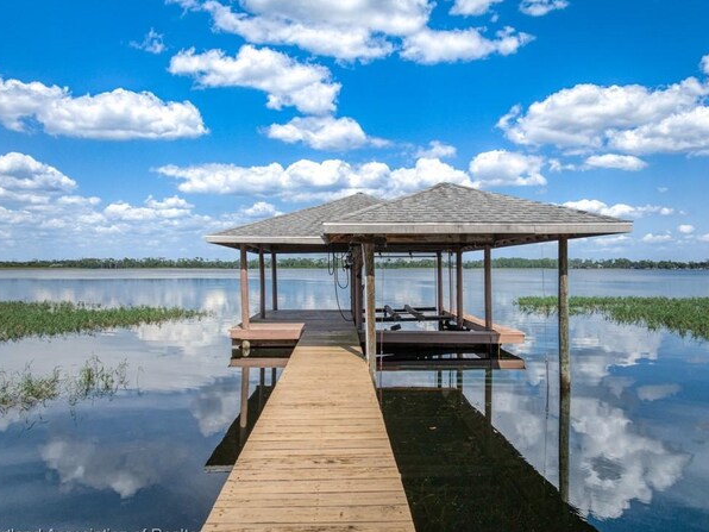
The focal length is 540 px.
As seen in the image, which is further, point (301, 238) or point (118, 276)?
point (118, 276)

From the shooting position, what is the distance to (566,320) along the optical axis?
9746 millimetres

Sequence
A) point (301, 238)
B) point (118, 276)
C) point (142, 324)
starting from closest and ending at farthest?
1. point (301, 238)
2. point (142, 324)
3. point (118, 276)

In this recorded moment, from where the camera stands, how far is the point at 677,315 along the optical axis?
19740 mm

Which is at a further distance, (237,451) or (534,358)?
(534,358)

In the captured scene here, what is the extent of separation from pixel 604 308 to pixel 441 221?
60.1ft

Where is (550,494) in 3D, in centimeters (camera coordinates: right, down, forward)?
(206, 241, 575)

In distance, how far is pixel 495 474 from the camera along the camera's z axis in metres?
6.20

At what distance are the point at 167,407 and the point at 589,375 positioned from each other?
840 cm

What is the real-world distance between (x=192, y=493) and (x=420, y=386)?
223 inches

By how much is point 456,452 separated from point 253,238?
7446 millimetres

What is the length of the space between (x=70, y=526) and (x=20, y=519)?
58cm

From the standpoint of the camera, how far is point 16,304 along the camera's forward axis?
24.8m

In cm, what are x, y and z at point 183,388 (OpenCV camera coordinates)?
(-330, 237, 1045)

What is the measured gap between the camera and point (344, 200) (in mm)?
15537

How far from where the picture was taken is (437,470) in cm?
628

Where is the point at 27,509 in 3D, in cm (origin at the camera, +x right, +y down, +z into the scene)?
(-332, 248, 548)

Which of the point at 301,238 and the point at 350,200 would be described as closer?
the point at 301,238

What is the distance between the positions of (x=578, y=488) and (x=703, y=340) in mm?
12484

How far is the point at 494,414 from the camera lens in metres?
8.64

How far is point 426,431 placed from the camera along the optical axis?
7.73m

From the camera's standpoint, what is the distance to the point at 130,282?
2239 inches

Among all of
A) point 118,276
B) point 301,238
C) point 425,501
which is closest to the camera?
point 425,501
